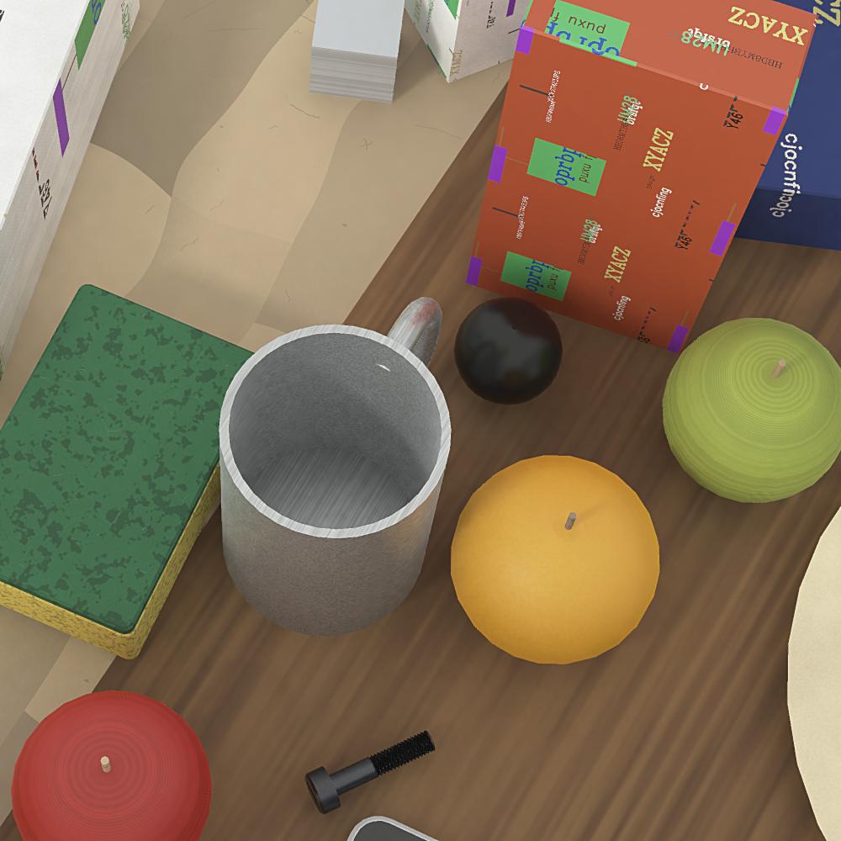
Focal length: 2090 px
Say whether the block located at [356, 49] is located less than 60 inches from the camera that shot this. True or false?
True.

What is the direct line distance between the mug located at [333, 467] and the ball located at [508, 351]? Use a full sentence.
As the crow flies, the mug located at [333, 467] to the ball located at [508, 351] is 3.0 inches.

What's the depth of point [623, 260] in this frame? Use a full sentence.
Point [623, 260] is at a depth of 29.3 inches.

